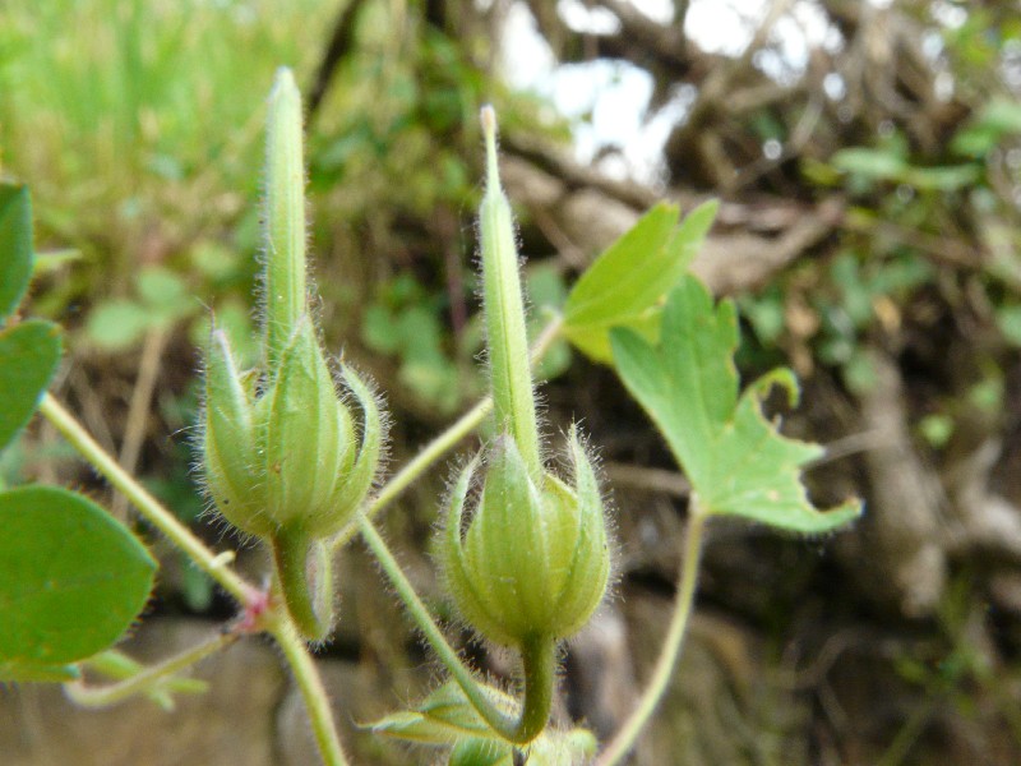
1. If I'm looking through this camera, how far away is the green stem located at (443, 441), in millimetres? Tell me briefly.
61 millimetres.
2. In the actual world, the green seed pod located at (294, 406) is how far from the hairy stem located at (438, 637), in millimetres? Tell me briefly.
Roughly 11 millimetres in a straight line.
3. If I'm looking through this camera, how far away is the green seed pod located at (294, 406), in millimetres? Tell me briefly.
The green seed pod located at (294, 406) sits about 42 millimetres away.
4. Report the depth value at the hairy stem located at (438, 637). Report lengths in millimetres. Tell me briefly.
Looks like 44 millimetres.
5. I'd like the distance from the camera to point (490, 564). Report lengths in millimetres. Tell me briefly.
42 millimetres, roughly.
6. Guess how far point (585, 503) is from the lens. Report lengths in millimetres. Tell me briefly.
Roughly 42 millimetres.
